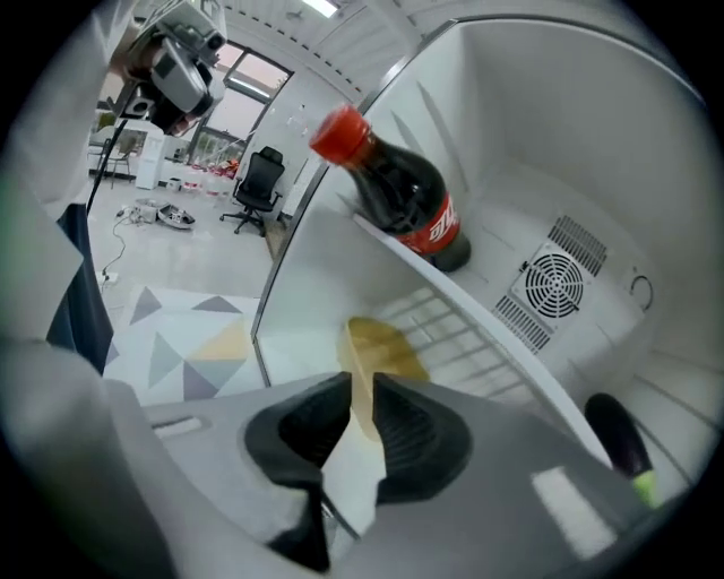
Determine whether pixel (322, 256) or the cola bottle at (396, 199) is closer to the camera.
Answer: cola bottle at (396, 199)
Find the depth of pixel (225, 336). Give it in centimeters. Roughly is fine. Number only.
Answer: 21
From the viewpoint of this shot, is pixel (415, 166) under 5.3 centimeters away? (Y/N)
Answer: N.
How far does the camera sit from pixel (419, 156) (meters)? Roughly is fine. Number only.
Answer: 0.09
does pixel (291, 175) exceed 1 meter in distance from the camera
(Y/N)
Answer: Y.
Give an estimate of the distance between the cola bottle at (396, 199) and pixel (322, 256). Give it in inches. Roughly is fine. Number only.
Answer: 4
